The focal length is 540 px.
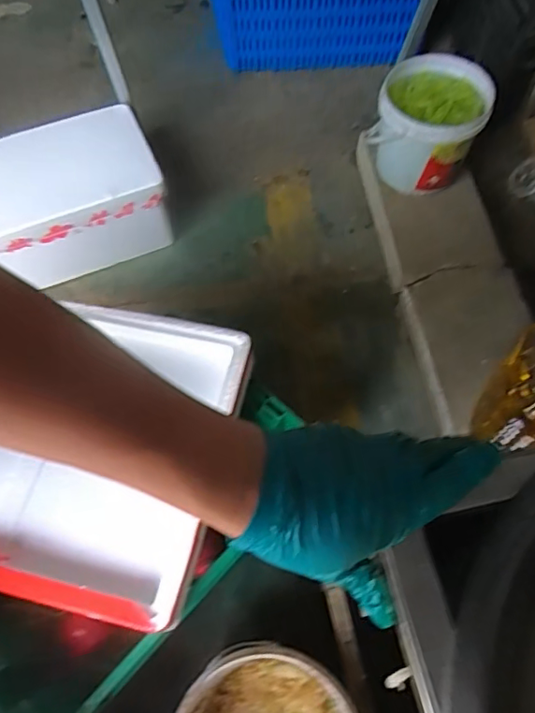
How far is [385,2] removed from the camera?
1.196m

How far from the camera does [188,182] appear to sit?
4.664 feet

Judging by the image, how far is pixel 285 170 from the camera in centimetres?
136.8

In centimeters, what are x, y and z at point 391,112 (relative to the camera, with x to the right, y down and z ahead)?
(24.0, -47.2, 103.9)

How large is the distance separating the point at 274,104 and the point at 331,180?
30.1 cm

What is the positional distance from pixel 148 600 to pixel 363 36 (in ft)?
4.256

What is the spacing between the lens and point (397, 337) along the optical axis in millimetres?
1152

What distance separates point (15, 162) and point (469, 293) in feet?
3.591

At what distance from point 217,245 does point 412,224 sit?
0.478m

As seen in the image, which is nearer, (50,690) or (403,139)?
(50,690)

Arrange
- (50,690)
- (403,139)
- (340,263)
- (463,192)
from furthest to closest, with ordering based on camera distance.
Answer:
(340,263), (463,192), (403,139), (50,690)

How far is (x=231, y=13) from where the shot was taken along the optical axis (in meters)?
1.299

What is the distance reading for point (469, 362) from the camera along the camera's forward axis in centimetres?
106.3

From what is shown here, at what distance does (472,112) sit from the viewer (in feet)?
3.374

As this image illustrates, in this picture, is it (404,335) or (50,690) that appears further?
(404,335)

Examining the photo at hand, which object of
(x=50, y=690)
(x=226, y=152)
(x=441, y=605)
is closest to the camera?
(x=441, y=605)

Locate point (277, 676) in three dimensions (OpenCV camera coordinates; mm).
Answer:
(16, 521, 873)

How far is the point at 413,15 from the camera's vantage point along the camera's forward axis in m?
1.201

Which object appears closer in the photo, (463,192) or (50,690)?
(50,690)

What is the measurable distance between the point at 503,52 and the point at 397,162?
307mm

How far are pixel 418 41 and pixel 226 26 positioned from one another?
0.475m

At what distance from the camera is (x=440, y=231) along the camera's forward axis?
3.763 ft

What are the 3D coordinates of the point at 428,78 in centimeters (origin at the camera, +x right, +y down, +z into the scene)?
(31.4, -54.1, 104.4)
